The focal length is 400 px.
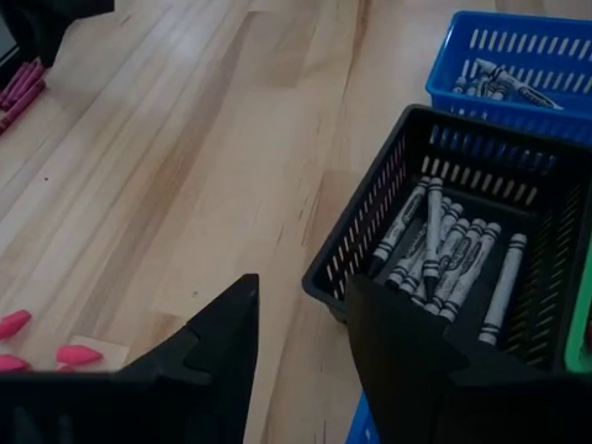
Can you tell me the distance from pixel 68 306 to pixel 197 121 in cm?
19.5

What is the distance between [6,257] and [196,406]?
0.324 meters

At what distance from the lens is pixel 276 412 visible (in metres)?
0.211

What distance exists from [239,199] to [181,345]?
0.244m

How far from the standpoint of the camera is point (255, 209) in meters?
0.298

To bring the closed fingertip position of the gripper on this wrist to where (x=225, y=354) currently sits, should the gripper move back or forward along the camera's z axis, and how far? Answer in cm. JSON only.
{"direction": "back", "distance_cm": 4.7}

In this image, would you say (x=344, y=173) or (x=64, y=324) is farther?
(x=344, y=173)

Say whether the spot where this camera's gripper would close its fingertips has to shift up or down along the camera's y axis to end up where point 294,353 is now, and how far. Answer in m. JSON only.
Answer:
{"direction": "down", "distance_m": 0.056}

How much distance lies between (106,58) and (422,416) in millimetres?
512

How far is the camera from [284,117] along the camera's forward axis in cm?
35.9

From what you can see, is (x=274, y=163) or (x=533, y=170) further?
(x=274, y=163)

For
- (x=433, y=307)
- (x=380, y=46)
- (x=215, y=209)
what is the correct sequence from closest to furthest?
(x=433, y=307) → (x=215, y=209) → (x=380, y=46)

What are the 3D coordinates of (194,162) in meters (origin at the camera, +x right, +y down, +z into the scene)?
(-0.087, -0.051, 0.335)

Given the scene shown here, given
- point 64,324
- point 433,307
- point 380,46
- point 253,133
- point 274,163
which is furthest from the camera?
point 380,46

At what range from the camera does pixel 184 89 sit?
1.319ft

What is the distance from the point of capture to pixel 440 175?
0.945 feet

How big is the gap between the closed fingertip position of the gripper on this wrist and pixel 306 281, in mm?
86

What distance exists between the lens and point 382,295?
9.2 centimetres

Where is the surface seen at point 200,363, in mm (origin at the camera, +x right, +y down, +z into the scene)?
(-15, 21, 59)

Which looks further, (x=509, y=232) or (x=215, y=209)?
(x=215, y=209)

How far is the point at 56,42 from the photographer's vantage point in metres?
0.413

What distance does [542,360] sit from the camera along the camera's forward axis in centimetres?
17.5

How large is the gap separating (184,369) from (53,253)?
0.936 ft

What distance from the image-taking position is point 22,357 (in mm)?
241

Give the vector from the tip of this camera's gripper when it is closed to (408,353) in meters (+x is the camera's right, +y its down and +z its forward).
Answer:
(0.016, 0.003, -0.038)

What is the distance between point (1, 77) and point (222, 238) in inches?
14.45

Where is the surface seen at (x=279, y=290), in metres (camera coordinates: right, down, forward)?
(-0.011, 0.044, 0.255)
